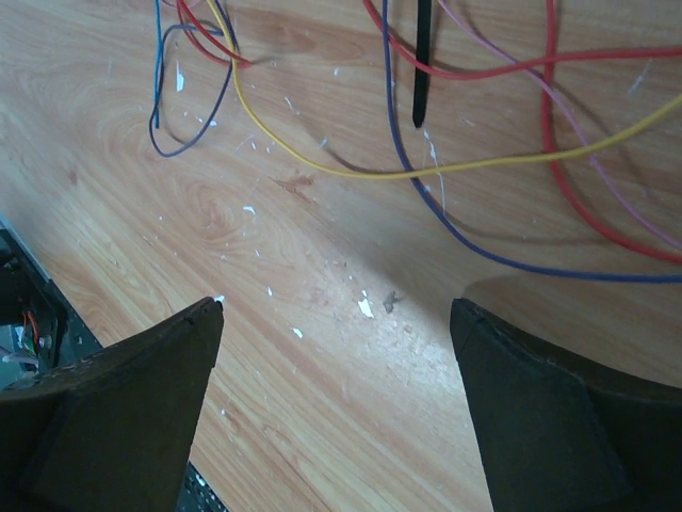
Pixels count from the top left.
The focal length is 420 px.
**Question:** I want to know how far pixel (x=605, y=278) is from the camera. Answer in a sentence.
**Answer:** It's 0.123 m away.

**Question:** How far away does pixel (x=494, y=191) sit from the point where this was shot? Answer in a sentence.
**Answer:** I'd estimate 0.141 m.

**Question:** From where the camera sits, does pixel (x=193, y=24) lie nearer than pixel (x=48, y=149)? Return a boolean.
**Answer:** true

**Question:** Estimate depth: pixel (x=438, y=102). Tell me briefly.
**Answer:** 0.150 m, roughly.

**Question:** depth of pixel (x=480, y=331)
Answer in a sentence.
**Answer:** The depth is 0.121 m.

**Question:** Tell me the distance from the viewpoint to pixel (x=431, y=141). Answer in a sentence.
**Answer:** That's 0.153 m.

